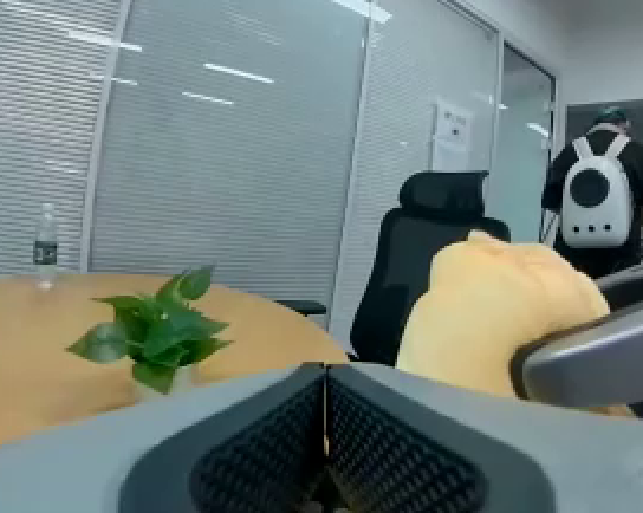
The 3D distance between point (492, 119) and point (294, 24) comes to 1.47 meters.
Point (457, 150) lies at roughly 1.97 meters from the camera.
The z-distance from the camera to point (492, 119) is 2.10 meters.
